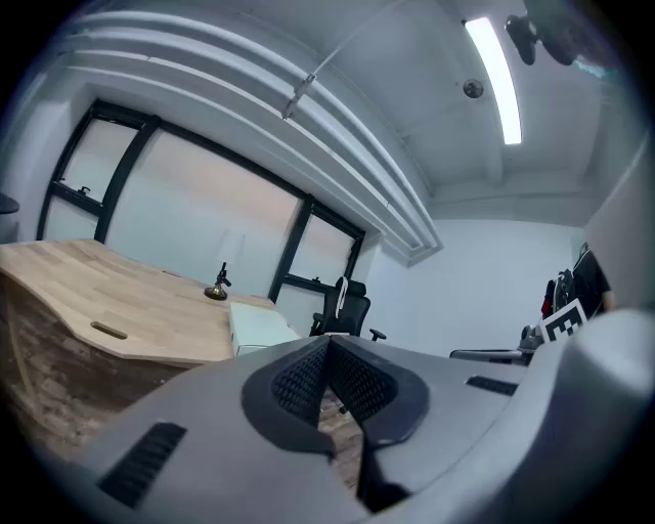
Estimate the distance that separates the folder at (254,328) and the surface at (254,249). No need to be exact. Tell me briefly.
Looks like 1.0 m.
How far is the surface at (253,194) to the surface at (443,267)? No need to be exact. Answer in a sentence.
My estimate is 2.4 m.
Tell me the distance between the camera and the surface at (392,304). No need to be exact. Answer in a sentence.
The surface at (392,304) sits about 2.2 m away.
Looking at this photo, is the folder at (254,328) farther from the camera than the surface at (443,267)?
No
